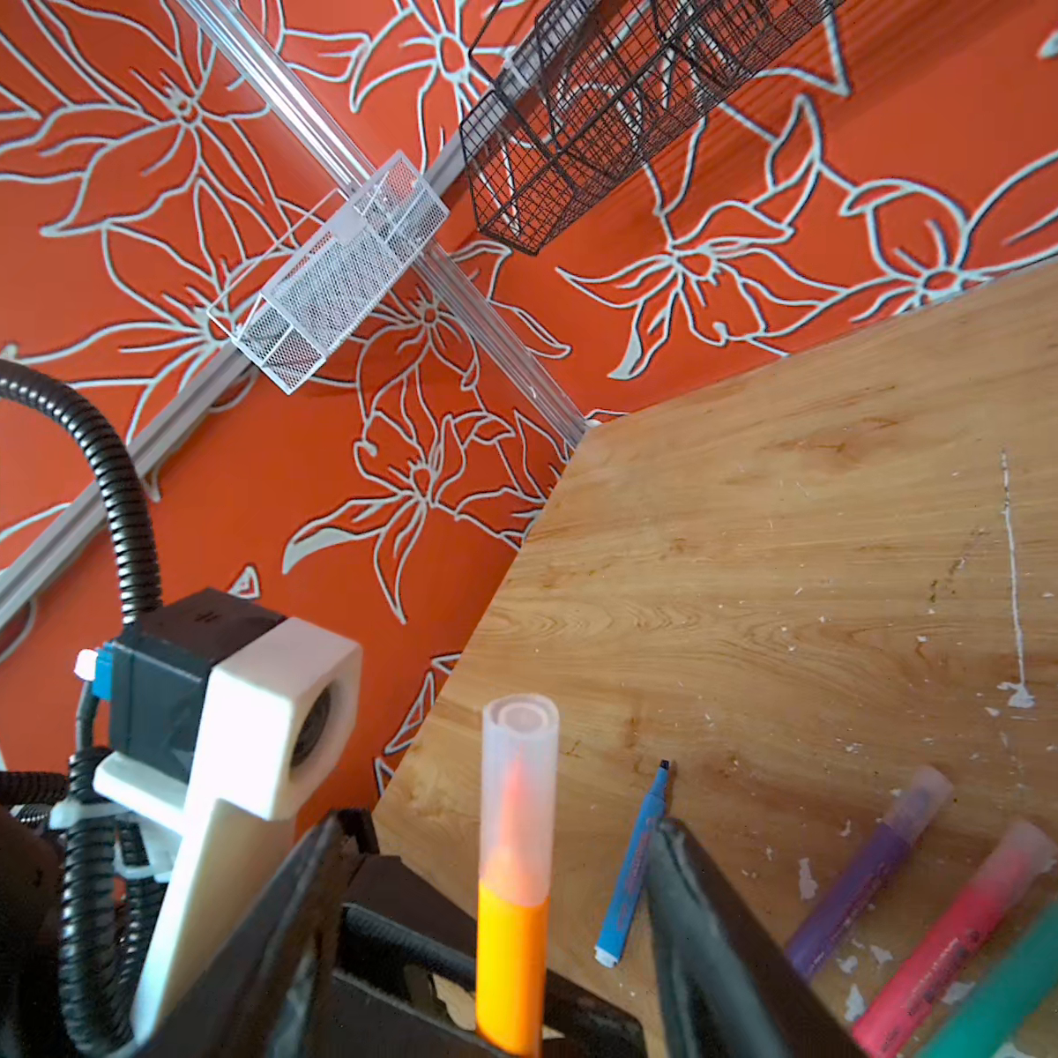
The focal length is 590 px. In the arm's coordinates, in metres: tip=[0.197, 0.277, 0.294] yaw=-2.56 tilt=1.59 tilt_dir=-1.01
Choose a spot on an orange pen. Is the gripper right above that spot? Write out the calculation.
Orange pen: at (518, 721)
Going straight down, the gripper lands: below the picture
Error right in the picture ≈ 0.007 m
Error up in the picture ≈ 0.023 m
Picture right, in the arm's axes = (cos(yaw), sin(yaw)) = (cos(-2.56), sin(-2.56)) = (-0.836, -0.549)
Picture up, in the arm's axes = (-sin(yaw), cos(yaw)) = (0.549, -0.836)
Move = error right × picture right + error up × picture up = 0.007 × (-0.836, -0.549) + 0.023 × (0.549, -0.836) = (0.007, -0.023) m
New position = tip + move = (0.197, 0.277) + (0.007, -0.023) = (0.204, 0.254) m
Distance to move = √(0.007² + (-0.023)²) = 0.024 m
Lined up (within 0.02 m)? 0.024 ≥ 0.02, so no
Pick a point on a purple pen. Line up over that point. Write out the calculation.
Purple pen: at (882, 853)
Going straight down, the gripper lands: below the picture
Error right in the picture ≈ 0.011 m
Error up in the picture ≈ 0.131 m
Picture right, in the arm's axes = (cos(yaw), sin(yaw)) = (cos(-2.56), sin(-2.56)) = (-0.836, -0.549)
Picture up, in the arm's axes = (-sin(yaw), cos(yaw)) = (0.549, -0.836)
Move = error right × picture right + error up × picture up = 0.011 × (-0.836, -0.549) + 0.131 × (0.549, -0.836) = (0.063, -0.116) m
New position = tip + move = (0.197, 0.277) + (0.063, -0.116) = (0.260, 0.161) m
Distance to move = √(0.063² + (-0.116)²) = 0.132 m
Already lined up (within 0.02 m)? 0.132 ≥ 0.02, so no
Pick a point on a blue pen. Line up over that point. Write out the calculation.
Blue pen: at (618, 920)
Going straight down, the gripper lands: below the picture
Error right in the picture ≈ -0.144 m
Error up in the picture ≈ 0.168 m
Picture right, in the arm's axes = (cos(yaw), sin(yaw)) = (cos(-2.56), sin(-2.56)) = (-0.836, -0.549)
Picture up, in the arm's axes = (-sin(yaw), cos(yaw)) = (0.549, -0.836)
Move = error right × picture right + error up × picture up = -0.144 × (-0.836, -0.549) + 0.168 × (0.549, -0.836) = (0.213, -0.061) m
New position = tip + move = (0.197, 0.277) + (0.213, -0.061) = (0.410, 0.216) m
Distance to move = √(0.213² + (-0.061)²) = 0.222 m
Already lined up (within 0.02 m)? 0.222 ≥ 0.02, so no
